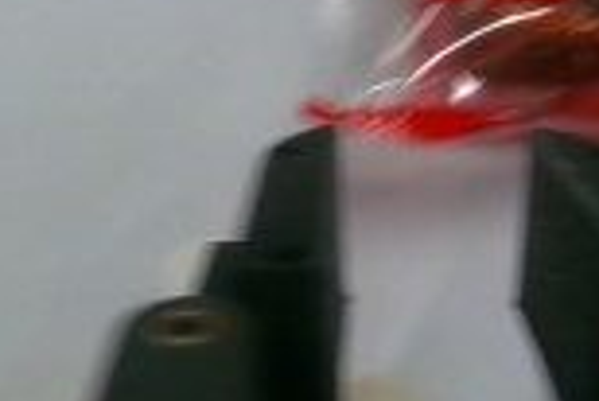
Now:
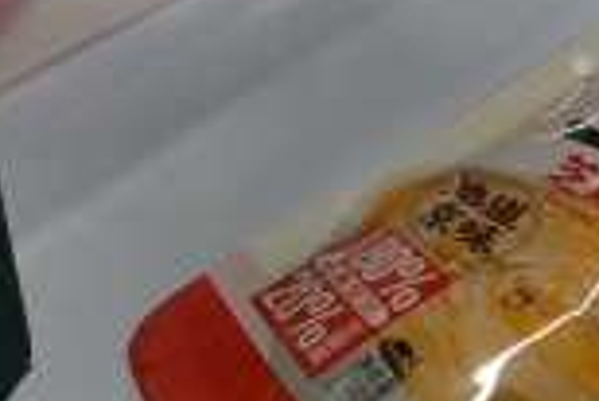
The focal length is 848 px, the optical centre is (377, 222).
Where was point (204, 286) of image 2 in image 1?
out of view
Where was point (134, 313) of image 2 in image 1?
out of view
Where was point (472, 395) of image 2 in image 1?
out of view
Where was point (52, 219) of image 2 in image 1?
out of view
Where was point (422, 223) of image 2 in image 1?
out of view
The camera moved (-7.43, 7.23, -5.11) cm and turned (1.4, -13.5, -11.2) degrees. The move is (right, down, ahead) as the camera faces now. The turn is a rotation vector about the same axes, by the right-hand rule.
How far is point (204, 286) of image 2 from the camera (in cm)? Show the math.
In image 1: out of view, so can't triangulate
Estimated depth ~ 15.8 cm
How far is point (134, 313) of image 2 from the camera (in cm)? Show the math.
In image 1: out of view, so can't triangulate
Estimated depth ~ 16.0 cm
